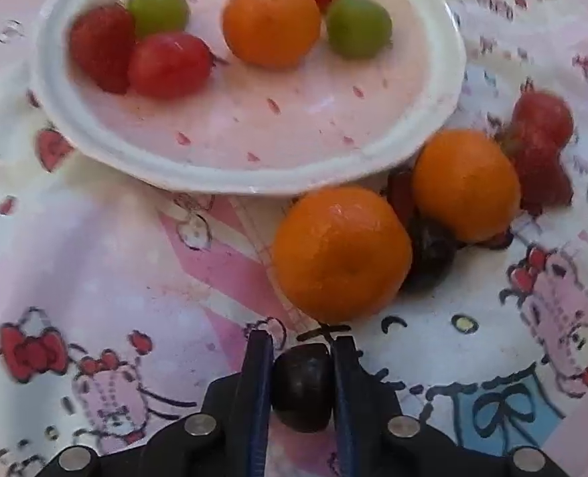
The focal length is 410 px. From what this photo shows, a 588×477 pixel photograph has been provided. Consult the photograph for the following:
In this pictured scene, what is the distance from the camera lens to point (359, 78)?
0.594ft

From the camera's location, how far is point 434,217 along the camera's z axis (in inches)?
5.34

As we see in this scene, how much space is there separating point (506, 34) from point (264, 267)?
0.645 feet

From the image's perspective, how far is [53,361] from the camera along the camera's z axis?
11.1 cm

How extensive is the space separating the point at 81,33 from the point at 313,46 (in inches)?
3.95

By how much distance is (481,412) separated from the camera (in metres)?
0.11

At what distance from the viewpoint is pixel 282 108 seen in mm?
171

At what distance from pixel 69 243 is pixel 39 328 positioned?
0.100 feet

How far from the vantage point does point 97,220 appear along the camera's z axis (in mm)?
130

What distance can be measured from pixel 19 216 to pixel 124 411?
0.08m

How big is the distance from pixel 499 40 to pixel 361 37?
0.08 metres

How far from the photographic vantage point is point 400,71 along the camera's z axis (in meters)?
0.18

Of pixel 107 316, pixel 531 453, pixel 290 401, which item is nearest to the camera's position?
pixel 531 453

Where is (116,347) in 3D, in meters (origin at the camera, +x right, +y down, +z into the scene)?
(-0.057, 0.034, 0.119)

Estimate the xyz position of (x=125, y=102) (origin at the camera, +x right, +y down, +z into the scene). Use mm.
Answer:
(-70, -57, 156)

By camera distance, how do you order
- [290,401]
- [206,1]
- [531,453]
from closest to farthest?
[531,453] < [290,401] < [206,1]

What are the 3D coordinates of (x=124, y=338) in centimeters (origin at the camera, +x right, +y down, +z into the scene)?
(-5.4, 3.2, 12.1)

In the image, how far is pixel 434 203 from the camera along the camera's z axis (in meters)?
0.13

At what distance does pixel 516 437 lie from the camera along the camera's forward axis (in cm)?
11.2

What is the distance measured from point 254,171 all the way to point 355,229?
1.60 inches

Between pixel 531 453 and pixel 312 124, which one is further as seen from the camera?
pixel 312 124

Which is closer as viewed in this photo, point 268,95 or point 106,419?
point 106,419
